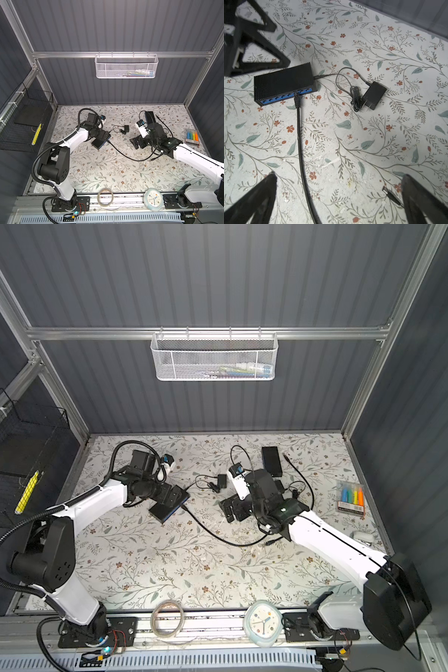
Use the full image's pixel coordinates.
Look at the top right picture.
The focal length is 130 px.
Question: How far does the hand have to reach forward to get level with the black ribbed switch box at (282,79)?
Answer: approximately 23.6 centimetres

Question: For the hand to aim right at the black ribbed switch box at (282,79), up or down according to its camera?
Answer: up

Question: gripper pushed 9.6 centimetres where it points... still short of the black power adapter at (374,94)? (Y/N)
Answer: Y

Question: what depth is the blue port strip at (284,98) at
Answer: approximately 30.1 centimetres

